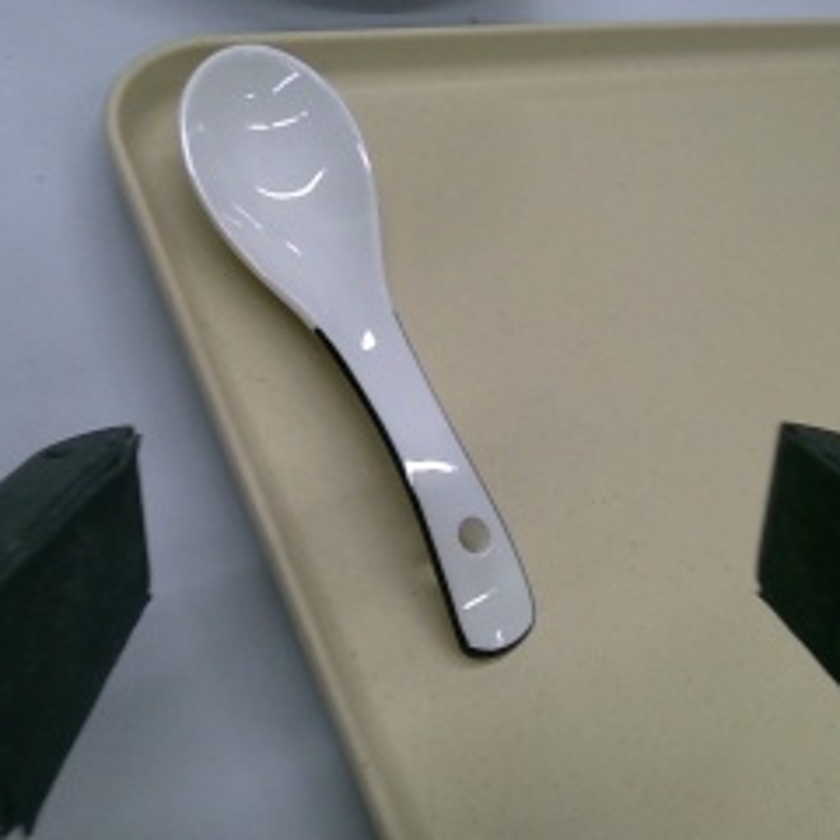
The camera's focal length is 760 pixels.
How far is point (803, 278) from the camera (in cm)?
21.9
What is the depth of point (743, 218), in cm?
22.6
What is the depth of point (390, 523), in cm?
14.2
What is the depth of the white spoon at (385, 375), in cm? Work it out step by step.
Physical span ≈ 13.9 cm
Edges: (224, 53), (518, 642)
Span in pixels = √((518 - 224)² + (642 - 53)²) = 658 px
Depth = focal length × physical span / span in pixels = 760 × 13.9 / 658 = 16.1 cm
